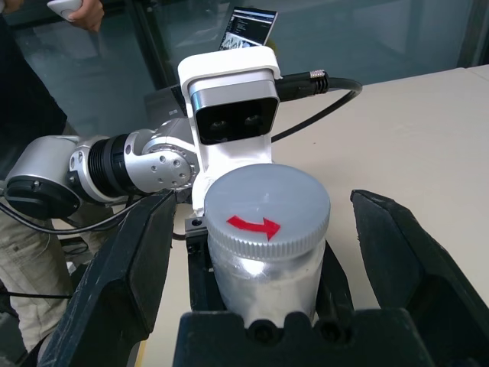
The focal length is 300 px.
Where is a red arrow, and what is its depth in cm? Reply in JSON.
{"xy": [269, 227], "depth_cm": 10.7}
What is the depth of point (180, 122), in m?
0.258
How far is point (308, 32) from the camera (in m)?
1.022
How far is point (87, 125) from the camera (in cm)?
113.5
